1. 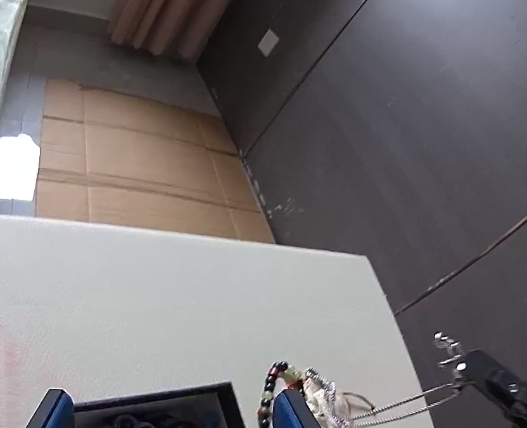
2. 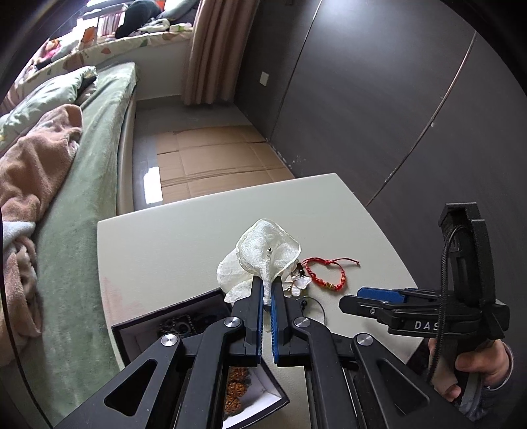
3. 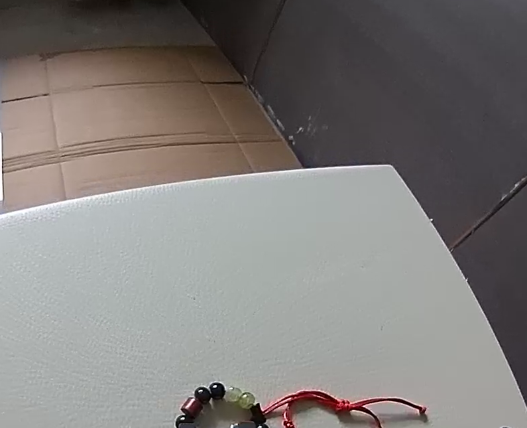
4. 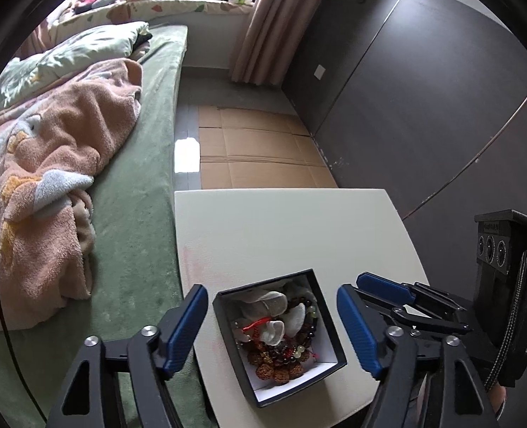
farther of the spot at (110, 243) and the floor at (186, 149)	the floor at (186, 149)
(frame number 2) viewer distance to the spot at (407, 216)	22.3 inches
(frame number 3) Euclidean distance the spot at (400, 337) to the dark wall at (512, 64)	21.1 inches
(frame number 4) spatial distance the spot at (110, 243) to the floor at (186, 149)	32.2 inches
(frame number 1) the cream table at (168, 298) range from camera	11.2 inches
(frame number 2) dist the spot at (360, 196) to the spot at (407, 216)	8.6 inches
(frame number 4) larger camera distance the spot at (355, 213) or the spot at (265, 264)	the spot at (355, 213)
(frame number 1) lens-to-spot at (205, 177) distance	47.0 inches
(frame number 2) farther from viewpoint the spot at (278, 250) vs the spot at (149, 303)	the spot at (149, 303)
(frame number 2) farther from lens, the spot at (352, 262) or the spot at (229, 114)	the spot at (229, 114)
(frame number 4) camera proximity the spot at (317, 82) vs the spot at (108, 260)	the spot at (108, 260)
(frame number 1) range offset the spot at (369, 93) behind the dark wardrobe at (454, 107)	7.7 inches
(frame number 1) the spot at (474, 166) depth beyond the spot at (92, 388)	21.0 inches
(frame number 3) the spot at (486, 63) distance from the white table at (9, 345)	28.0 inches
